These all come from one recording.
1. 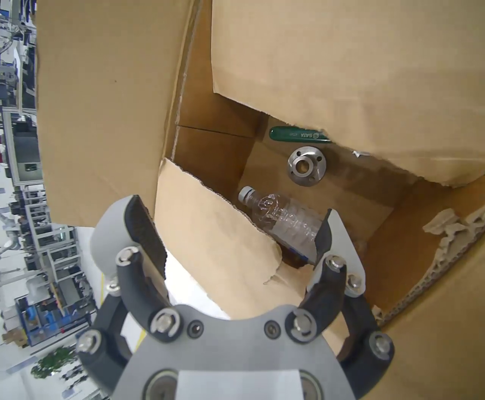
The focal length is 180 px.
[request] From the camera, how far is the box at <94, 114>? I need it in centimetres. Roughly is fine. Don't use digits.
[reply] Seventeen centimetres.
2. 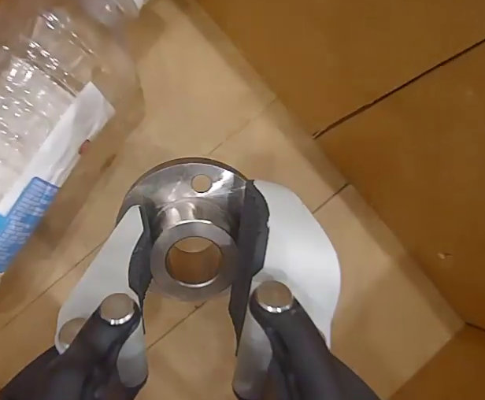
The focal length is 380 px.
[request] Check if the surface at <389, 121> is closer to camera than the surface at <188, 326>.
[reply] Yes.
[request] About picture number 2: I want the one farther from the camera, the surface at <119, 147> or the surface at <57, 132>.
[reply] The surface at <119, 147>.
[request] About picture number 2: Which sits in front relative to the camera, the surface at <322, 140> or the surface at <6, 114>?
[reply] The surface at <6, 114>.
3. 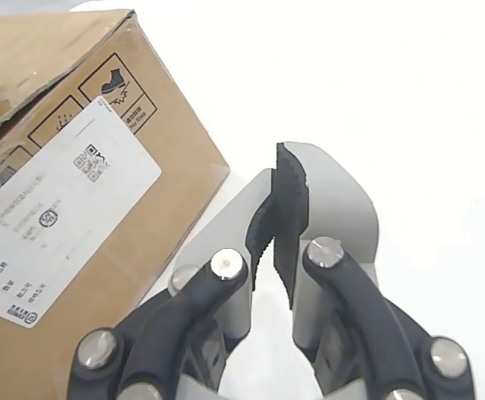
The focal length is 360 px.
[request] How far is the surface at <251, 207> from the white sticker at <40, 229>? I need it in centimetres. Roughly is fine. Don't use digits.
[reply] Sixteen centimetres.
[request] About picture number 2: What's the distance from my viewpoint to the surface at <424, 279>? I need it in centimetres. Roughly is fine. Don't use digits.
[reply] Twenty-three centimetres.
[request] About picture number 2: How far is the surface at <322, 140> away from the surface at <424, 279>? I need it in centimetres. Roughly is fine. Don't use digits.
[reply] Ten centimetres.
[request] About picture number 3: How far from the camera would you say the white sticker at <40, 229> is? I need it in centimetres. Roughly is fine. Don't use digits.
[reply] Twenty-two centimetres.
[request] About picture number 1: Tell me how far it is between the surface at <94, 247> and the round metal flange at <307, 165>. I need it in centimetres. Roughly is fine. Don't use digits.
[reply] Twenty-seven centimetres.
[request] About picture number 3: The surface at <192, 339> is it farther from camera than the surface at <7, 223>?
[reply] No.
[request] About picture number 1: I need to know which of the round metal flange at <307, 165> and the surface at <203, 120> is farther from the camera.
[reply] The round metal flange at <307, 165>.
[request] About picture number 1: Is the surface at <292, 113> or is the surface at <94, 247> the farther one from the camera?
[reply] The surface at <292, 113>.
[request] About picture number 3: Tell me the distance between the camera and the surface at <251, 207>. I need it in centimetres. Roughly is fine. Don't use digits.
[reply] Eleven centimetres.
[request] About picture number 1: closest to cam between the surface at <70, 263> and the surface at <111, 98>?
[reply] The surface at <111, 98>.
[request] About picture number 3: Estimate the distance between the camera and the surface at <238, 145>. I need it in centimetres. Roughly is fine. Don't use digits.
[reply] Thirty-six centimetres.
